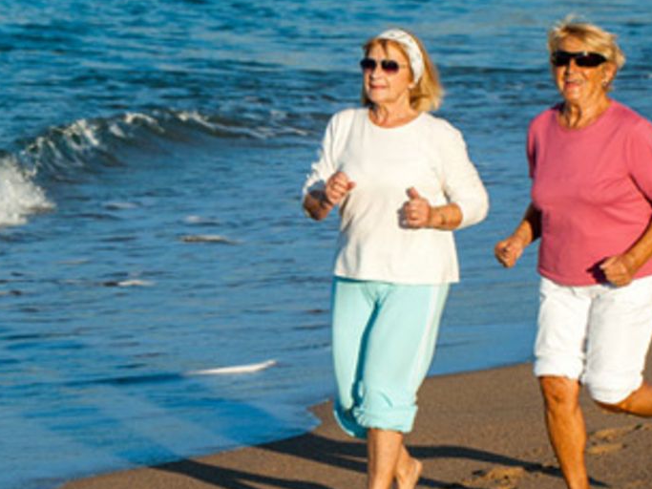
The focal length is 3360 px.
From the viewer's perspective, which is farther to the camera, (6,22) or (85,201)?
(6,22)

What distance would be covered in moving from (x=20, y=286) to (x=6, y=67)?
884 inches

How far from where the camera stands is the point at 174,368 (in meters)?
16.3

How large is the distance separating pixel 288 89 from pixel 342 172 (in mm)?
31531

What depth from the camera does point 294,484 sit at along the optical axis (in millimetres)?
12401

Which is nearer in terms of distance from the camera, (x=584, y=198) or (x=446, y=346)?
(x=584, y=198)

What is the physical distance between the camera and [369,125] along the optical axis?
10683 millimetres

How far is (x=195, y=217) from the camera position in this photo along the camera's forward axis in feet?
84.7

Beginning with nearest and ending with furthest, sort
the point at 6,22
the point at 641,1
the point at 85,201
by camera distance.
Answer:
1. the point at 85,201
2. the point at 6,22
3. the point at 641,1

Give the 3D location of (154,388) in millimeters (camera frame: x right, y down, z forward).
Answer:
(-798, 668, 15615)

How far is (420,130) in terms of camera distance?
1064 centimetres

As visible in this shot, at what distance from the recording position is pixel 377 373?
418 inches

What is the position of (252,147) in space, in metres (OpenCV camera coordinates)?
(-0.76, -1.00, 34.62)

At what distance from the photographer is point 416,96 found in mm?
10705

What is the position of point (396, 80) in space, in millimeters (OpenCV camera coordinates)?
(221, -511, 10496)

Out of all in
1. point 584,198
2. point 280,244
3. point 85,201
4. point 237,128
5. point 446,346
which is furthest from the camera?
point 237,128

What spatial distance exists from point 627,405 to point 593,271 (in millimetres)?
547

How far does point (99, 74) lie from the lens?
43.2 meters

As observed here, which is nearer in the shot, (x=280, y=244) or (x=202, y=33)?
(x=280, y=244)

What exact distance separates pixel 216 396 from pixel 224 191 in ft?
44.4

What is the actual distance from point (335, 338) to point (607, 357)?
3.12 feet

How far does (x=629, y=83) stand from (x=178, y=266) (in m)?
21.8

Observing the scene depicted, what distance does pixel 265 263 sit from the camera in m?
21.6
